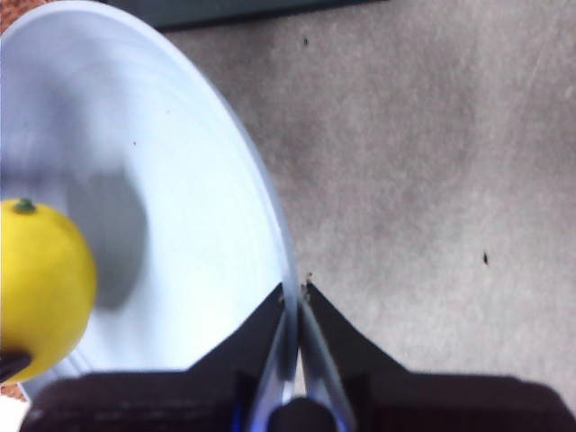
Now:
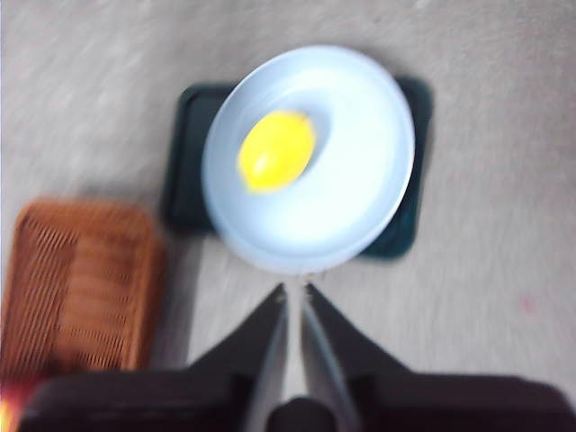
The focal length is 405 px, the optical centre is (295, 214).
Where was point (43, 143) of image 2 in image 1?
out of view
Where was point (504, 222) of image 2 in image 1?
out of view
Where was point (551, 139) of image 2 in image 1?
out of view
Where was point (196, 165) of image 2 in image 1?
out of view
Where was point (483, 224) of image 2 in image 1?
out of view
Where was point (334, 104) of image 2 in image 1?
out of view
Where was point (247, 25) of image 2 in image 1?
out of view
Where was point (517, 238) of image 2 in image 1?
out of view
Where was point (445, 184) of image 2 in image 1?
out of view
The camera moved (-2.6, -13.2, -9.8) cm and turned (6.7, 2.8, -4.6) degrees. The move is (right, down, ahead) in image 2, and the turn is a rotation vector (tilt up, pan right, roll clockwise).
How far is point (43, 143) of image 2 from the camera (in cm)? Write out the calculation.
Match in image 1: out of view, so can't triangulate
Estimated depth ≈ 53.9 cm
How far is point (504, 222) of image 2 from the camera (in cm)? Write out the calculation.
Match in image 1: out of view, so can't triangulate
Estimated depth ≈ 31.1 cm
